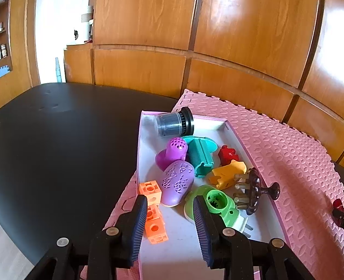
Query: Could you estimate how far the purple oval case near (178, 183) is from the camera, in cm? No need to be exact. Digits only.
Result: 20
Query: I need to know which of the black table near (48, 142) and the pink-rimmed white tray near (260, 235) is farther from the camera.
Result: black table
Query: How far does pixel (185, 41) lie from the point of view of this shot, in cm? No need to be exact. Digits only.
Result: 46
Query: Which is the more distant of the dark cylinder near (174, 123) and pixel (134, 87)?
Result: pixel (134, 87)
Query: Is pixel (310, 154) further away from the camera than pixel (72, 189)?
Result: Yep.
